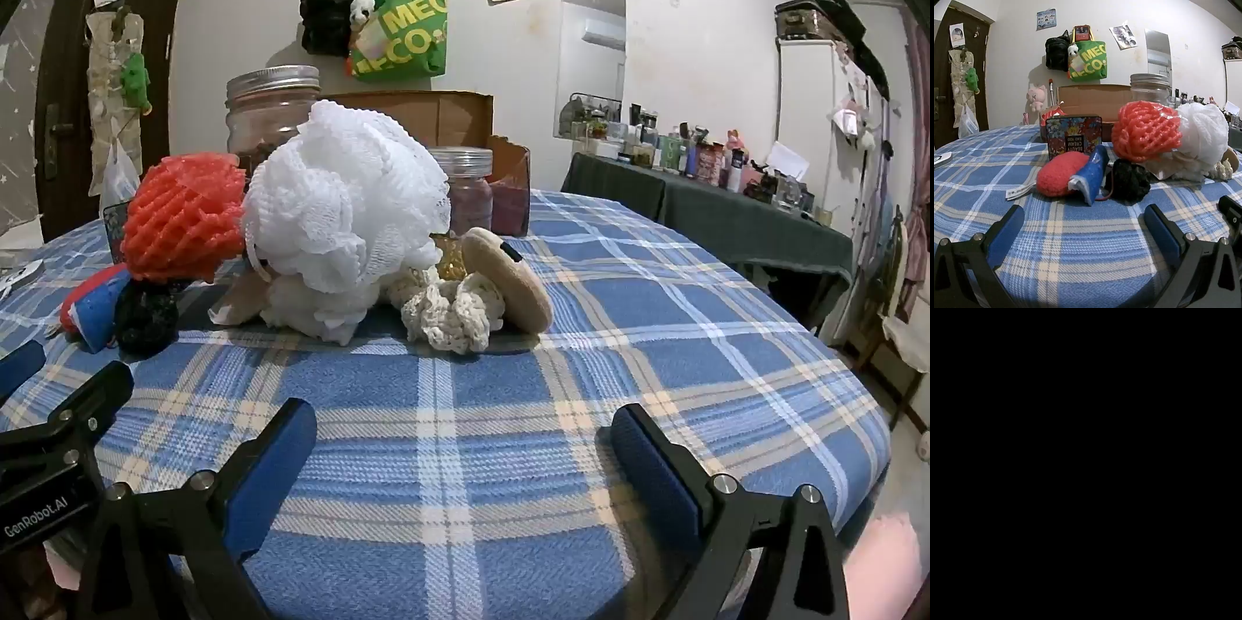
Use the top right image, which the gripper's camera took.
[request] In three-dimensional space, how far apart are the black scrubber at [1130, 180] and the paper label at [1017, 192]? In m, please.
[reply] 0.106 metres
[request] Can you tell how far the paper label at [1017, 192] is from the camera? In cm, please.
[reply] The depth is 12.7 centimetres.
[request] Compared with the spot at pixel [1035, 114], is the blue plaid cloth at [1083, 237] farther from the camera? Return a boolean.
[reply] False
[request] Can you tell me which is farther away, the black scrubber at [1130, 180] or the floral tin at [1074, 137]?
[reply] I'd go with the floral tin.
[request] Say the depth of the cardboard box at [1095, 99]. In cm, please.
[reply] Around 50.0 centimetres.
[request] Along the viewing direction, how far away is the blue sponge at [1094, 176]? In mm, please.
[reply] Depth: 120 millimetres.
